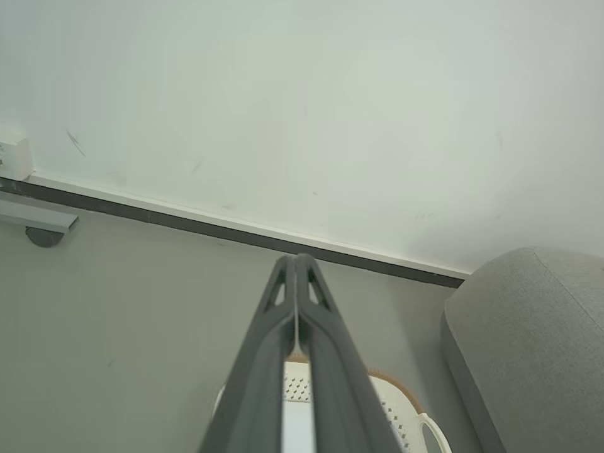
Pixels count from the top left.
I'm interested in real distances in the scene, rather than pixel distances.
The point at (x=406, y=184) and the point at (x=583, y=273) are 37.0cm apart.
The point at (x=365, y=164) and the point at (x=568, y=295) are 44.0cm apart.
The point at (x=180, y=401) and the point at (x=82, y=323) are 23.3cm apart.
The distance from the camera to the point at (x=365, y=164) minus the distance to the point at (x=82, y=323) comes out to 19.7cm.
Between the point at (x=165, y=142) and the point at (x=568, y=295), the one closer to the camera is the point at (x=568, y=295).
The distance from the camera to the point at (x=583, y=273) is 51.2cm.
